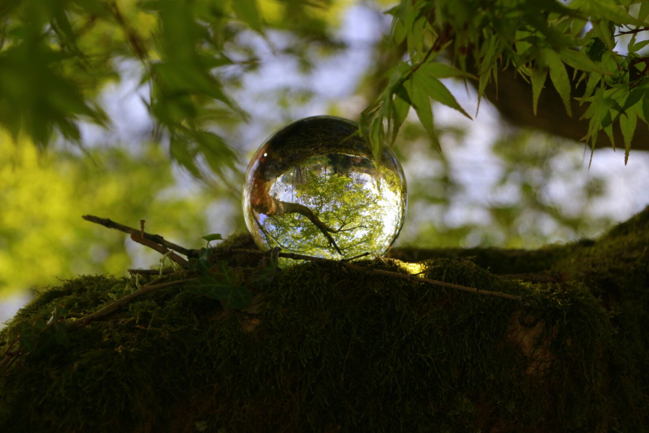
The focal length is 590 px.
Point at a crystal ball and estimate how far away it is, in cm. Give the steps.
Pixel: (323, 191)
Endpoints: (245, 176), (405, 207)
Apparent span = sqrt((405 - 245)^2 + (207 - 176)^2) = 163 px
True span: about 8.2 cm
Depth = focal length * true span / apparent span = 590 * 8.2 / 163 = 29.7 cm
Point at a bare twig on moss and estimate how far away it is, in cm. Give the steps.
Pixel: (386, 274)
Endpoints: (233, 248), (521, 298)
Apparent span = sqrt((521 - 233)^2 + (298 - 248)^2) = 292 px
True span: about 13.4 cm
Depth = focal length * true span / apparent span = 590 * 13.4 / 292 = 27.1 cm
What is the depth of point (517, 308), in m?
0.277
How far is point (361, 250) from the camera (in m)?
0.306
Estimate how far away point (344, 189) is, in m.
0.296
